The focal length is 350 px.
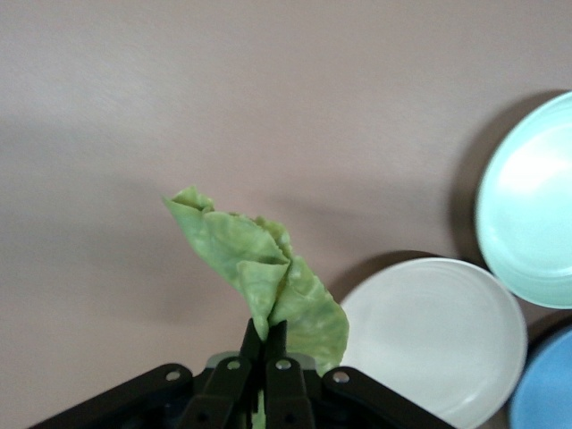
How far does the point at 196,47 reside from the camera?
279 mm

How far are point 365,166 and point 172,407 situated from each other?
0.819 feet

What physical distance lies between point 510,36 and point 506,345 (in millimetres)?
280

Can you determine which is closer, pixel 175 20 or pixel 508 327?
pixel 175 20

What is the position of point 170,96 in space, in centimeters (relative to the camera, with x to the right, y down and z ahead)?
(-9.8, -10.1, 28.5)

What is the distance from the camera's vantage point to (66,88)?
0.28 metres

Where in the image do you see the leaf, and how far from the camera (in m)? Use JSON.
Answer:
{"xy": [254, 259], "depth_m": 0.146}

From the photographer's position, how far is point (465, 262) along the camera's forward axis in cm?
30.2

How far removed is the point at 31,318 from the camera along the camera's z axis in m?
0.32

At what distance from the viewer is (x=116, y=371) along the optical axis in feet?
1.09

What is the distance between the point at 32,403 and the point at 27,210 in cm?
19.1

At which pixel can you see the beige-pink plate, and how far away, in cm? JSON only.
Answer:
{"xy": [438, 339], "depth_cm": 33.6}

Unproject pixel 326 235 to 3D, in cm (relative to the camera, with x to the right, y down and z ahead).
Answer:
(3.5, 1.6, 31.7)

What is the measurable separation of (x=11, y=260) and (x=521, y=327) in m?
0.47

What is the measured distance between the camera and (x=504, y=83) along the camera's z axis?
0.30m

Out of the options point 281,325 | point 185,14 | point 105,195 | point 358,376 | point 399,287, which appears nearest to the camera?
point 358,376

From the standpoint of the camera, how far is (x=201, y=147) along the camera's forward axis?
29.5cm

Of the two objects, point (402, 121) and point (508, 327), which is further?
point (508, 327)

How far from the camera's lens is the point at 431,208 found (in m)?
0.32
